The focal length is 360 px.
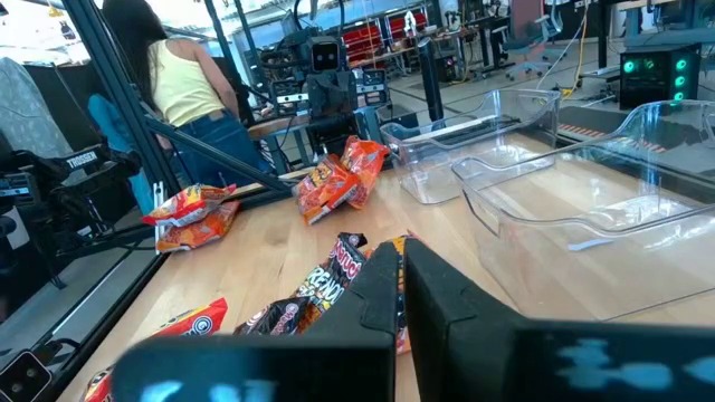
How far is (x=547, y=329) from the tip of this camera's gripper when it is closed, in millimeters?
73

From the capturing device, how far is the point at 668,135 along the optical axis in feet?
1.371

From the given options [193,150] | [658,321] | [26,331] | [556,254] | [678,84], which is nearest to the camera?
[658,321]

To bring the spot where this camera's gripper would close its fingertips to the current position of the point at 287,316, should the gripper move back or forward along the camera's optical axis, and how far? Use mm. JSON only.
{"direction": "forward", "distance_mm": 199}

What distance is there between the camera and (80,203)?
0.747m

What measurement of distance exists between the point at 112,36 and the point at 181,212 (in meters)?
0.347

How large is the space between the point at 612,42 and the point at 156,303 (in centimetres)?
431.7

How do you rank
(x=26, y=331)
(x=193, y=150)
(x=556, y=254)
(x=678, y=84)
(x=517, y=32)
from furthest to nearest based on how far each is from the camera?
(x=517, y=32), (x=678, y=84), (x=26, y=331), (x=193, y=150), (x=556, y=254)

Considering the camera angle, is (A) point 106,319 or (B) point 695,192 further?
(A) point 106,319

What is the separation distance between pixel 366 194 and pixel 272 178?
0.843 feet

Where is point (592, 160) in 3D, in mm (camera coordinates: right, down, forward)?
(347, -62, 534)

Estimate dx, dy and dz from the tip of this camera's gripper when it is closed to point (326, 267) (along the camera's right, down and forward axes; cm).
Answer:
(-3.9, 4.2, 23.2)

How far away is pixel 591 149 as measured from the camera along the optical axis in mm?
534

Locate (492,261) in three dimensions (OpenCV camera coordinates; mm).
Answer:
(144, 64, 391)

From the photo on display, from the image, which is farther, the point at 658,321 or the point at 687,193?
the point at 687,193

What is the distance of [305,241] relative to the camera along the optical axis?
0.555 m

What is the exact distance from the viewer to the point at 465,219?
1.601 feet

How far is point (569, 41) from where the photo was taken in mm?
3574

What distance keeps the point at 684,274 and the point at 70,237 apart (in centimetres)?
97.4

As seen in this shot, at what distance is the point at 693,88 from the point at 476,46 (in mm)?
2328

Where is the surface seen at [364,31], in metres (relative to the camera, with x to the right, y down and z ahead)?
(0.084, -2.026, 4.325)

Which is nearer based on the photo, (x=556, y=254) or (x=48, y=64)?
(x=556, y=254)

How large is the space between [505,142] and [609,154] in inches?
8.12

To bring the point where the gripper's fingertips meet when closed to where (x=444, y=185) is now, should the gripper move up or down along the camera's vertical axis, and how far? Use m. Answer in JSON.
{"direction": "up", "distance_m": 0.045}

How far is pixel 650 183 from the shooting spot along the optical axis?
1.453 feet

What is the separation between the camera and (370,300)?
0.069 meters

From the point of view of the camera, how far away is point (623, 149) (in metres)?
0.480
